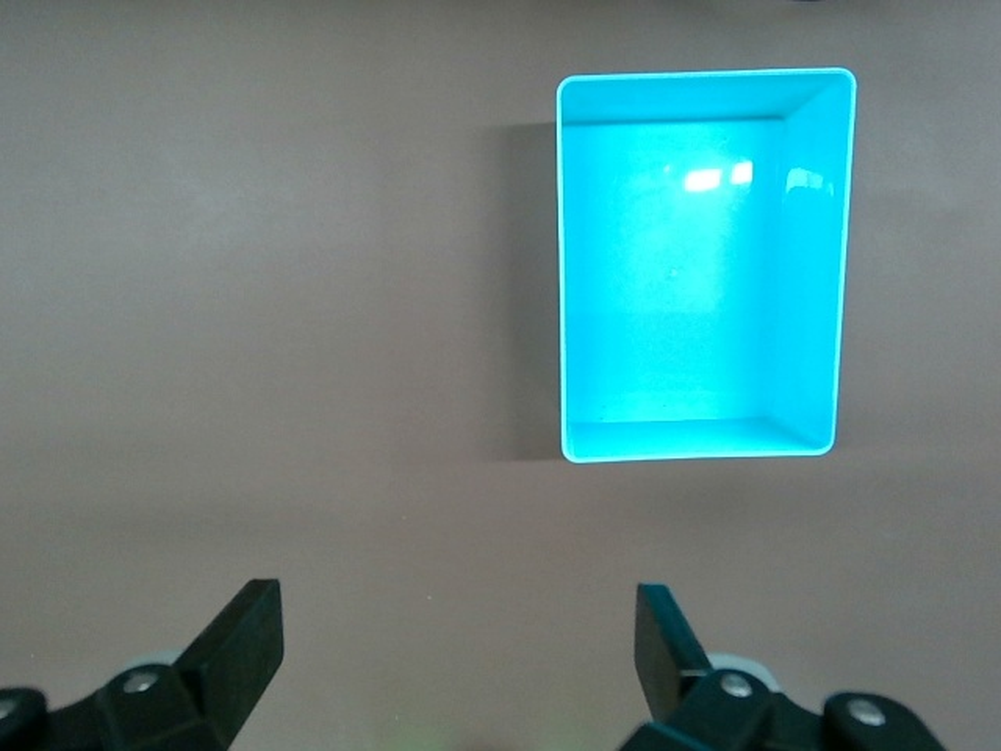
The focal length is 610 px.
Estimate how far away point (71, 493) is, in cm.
64.4
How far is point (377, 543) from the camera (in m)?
0.653
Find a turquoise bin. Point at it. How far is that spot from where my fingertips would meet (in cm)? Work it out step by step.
Where the fingertips would meet: pixel (464, 598), depth ≈ 16.4 cm
Turquoise bin: pixel (704, 180), depth ≈ 59.0 cm
Ahead = object depth - fingertip depth = 59.0 - 16.4 = 42.6 cm
Right of the fingertips ≈ 20.7 cm
Down from the fingertips ≈ -25.3 cm
Total distance = √(ahead² + right² + down²) = √(42.6² + 20.7² + (-25.3)²) = 53.7 cm
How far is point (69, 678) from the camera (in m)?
0.681
